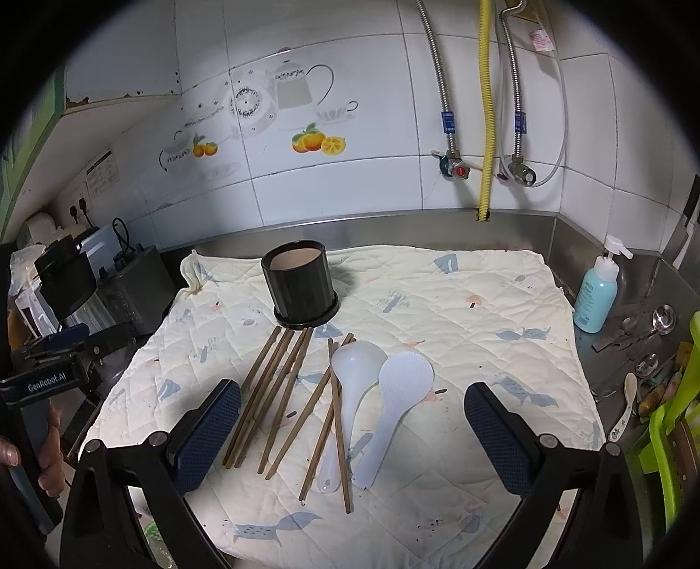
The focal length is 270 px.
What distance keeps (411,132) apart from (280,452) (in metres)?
0.526

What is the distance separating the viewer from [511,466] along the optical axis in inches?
2.45

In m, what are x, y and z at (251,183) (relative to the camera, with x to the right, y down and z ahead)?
(-0.204, -0.243, 0.484)

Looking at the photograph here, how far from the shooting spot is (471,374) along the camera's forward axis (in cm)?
30.6

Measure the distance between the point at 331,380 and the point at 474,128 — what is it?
49.0 centimetres

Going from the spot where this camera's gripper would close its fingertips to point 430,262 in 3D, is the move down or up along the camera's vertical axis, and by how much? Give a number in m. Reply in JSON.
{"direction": "up", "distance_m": 0.110}

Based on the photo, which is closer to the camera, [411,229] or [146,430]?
[146,430]

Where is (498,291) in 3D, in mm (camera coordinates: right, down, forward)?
(258, -18, 419)

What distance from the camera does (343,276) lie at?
1.743 feet

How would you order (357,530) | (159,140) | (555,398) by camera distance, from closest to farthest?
(357,530), (555,398), (159,140)

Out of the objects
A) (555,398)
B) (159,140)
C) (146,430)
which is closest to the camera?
(555,398)

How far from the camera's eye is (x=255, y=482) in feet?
0.748

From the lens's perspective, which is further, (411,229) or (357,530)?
(411,229)

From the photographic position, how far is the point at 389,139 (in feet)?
1.366

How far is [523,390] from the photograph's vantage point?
0.267 m

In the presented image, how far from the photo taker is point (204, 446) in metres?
0.073

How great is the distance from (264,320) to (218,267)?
0.716 feet

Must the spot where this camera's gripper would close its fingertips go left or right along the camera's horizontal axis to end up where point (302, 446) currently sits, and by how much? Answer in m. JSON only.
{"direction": "left", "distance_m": 0.055}

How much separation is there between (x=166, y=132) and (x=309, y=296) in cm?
51.1

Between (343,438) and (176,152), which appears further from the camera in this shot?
(176,152)

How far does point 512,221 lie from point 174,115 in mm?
752

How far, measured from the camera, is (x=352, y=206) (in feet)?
1.647

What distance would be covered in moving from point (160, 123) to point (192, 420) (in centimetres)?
65.8

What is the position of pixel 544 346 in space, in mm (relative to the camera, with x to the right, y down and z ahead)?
(277, 64, 309)

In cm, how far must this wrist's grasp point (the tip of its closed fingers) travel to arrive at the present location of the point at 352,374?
20.5

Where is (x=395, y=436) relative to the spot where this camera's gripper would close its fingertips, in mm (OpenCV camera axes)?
(46, 107, 130)

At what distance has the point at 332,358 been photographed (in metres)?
0.350
